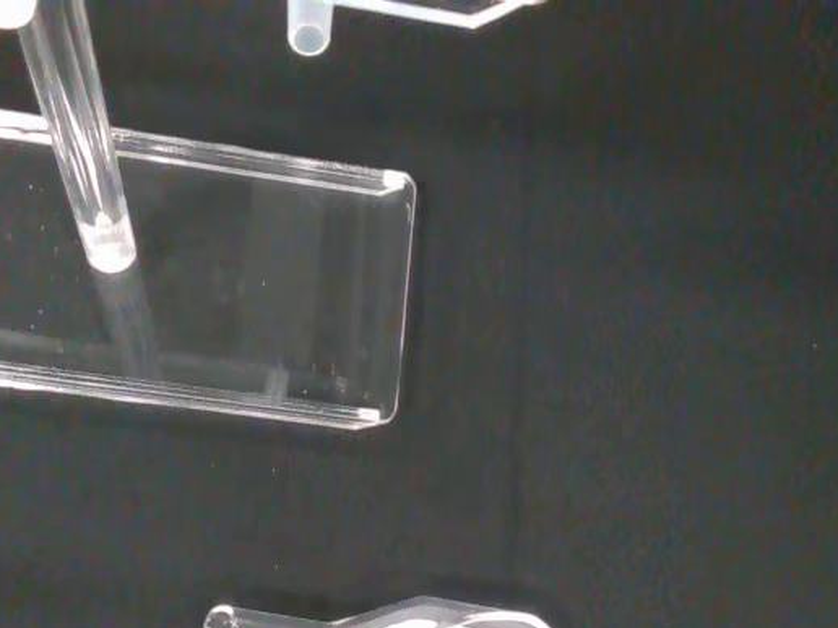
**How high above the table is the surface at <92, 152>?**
0.073 m

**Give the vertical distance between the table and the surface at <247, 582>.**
0.000 m

